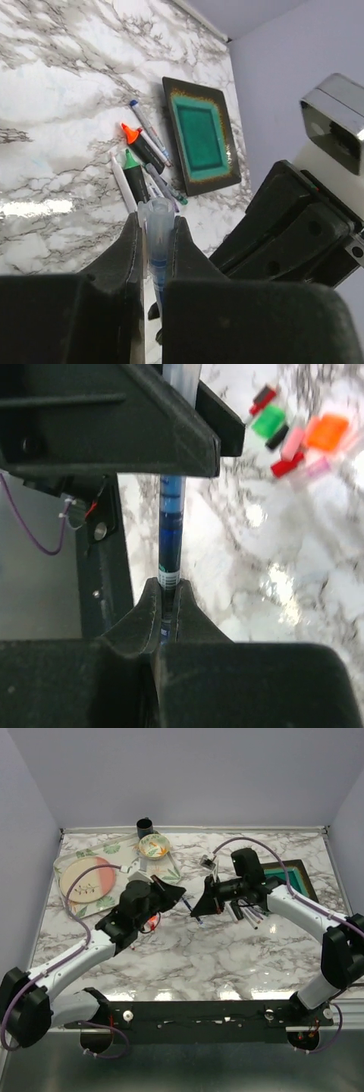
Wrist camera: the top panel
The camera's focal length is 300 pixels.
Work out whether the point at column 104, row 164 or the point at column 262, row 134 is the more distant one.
point at column 262, row 134

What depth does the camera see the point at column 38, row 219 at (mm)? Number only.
311

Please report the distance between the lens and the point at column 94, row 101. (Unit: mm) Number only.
400

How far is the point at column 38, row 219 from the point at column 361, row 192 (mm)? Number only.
293

